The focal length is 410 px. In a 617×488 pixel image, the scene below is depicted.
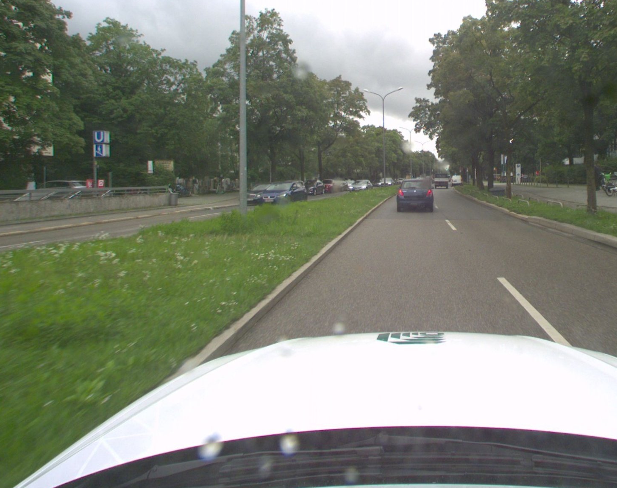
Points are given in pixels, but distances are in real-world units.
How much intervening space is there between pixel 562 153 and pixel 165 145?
151 ft

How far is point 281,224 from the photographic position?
11.2 metres

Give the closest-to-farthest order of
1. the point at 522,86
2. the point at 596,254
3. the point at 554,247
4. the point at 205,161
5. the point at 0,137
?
the point at 596,254 → the point at 554,247 → the point at 522,86 → the point at 0,137 → the point at 205,161

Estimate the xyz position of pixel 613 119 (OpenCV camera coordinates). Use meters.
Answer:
(25.49, -9.88, 28.79)

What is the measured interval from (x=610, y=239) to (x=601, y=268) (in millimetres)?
2611

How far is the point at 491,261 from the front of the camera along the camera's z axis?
7153 millimetres

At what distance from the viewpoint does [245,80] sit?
1120cm

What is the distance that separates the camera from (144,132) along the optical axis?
136 ft

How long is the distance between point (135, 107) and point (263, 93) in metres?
10.8

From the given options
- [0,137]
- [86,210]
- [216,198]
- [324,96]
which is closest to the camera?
[86,210]

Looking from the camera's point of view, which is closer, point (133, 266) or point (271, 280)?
point (271, 280)

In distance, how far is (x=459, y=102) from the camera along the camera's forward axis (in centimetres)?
2336

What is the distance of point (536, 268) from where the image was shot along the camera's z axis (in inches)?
252

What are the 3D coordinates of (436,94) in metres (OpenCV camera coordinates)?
(11.70, -13.44, 35.09)

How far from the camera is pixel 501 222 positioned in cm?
1366

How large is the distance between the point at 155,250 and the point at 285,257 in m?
2.66

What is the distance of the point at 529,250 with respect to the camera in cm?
802

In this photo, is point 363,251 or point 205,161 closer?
point 363,251

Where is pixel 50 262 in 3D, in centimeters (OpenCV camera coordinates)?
(-373, 18, 742)

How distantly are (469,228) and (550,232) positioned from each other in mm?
2399

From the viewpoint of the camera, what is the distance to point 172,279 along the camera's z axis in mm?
5785

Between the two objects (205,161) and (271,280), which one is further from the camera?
(205,161)

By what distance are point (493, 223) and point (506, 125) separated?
14.9 meters
